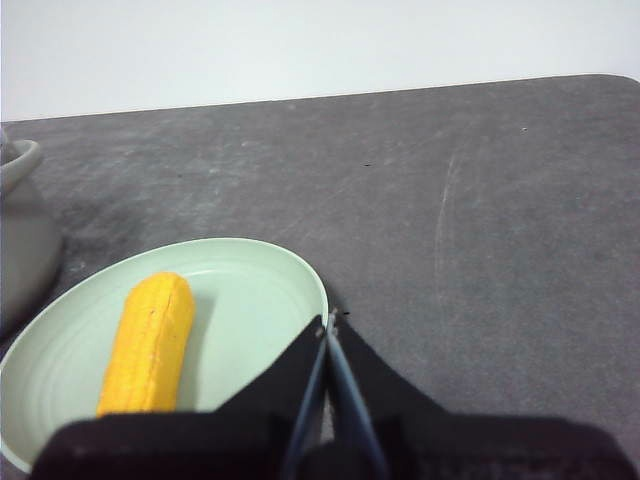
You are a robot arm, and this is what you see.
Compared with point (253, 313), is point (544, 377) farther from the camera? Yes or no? No
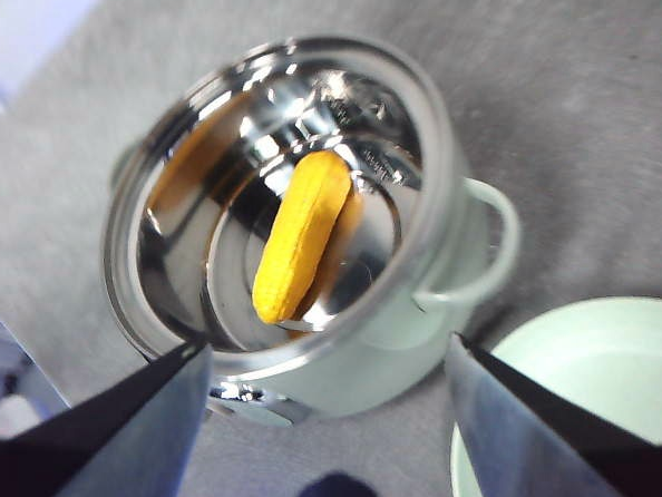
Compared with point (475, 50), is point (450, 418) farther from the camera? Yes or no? No
